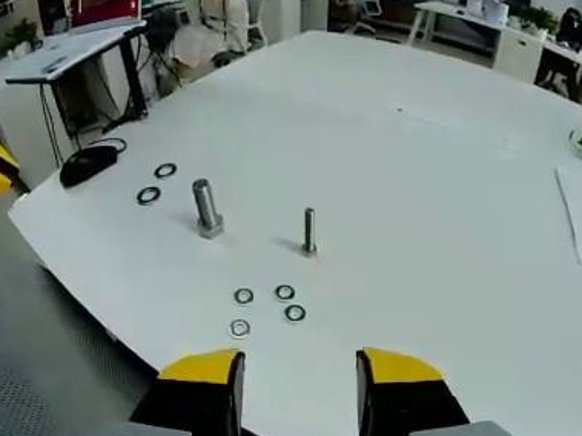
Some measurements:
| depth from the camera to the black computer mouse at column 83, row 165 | 44.8 centimetres. |
